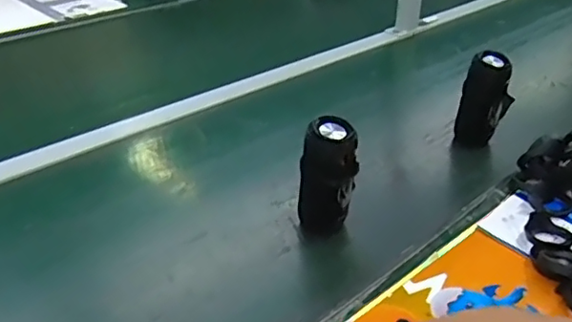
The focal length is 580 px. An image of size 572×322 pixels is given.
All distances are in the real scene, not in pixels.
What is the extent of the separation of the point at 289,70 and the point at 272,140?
35.5 centimetres

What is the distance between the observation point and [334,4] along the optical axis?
76.36 inches

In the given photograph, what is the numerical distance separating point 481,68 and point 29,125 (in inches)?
45.73

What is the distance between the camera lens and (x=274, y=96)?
4.399 feet

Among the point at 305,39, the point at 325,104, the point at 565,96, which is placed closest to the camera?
the point at 565,96

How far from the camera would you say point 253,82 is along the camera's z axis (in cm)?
115.1

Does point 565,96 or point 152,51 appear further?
point 152,51

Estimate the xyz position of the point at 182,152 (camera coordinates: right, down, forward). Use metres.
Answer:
(-0.158, -0.013, 0.918)

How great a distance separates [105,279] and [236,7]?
1158 millimetres

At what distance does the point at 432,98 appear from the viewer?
1.351 meters

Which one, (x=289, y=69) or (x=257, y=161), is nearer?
(x=257, y=161)

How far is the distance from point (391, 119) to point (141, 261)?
839mm

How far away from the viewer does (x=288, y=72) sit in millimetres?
1229

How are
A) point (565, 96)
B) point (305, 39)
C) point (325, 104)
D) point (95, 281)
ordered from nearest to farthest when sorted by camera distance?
point (95, 281)
point (565, 96)
point (325, 104)
point (305, 39)

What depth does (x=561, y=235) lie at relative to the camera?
0.721 metres

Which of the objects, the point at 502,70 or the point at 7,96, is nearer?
the point at 502,70

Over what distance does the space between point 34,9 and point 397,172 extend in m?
0.994

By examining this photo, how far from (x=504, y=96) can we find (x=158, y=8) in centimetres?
100.1

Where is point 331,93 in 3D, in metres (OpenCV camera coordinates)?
(0.110, -0.160, 1.377)

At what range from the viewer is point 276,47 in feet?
6.053

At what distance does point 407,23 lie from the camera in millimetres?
1419

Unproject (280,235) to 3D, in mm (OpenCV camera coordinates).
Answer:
(-6, 98, 766)

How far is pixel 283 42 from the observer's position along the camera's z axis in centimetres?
185.5
